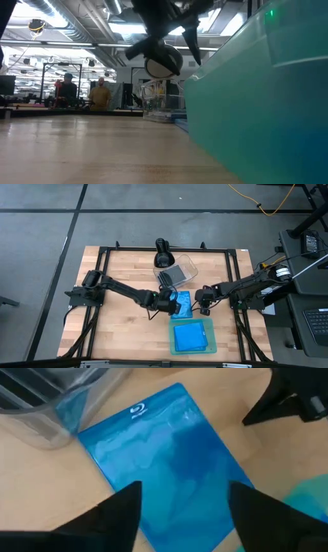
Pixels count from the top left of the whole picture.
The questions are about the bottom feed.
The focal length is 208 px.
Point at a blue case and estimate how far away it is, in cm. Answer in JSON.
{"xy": [167, 474], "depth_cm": 23.6}
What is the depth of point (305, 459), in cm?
31.7
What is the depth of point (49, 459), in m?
0.201
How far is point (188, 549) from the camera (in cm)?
22.1
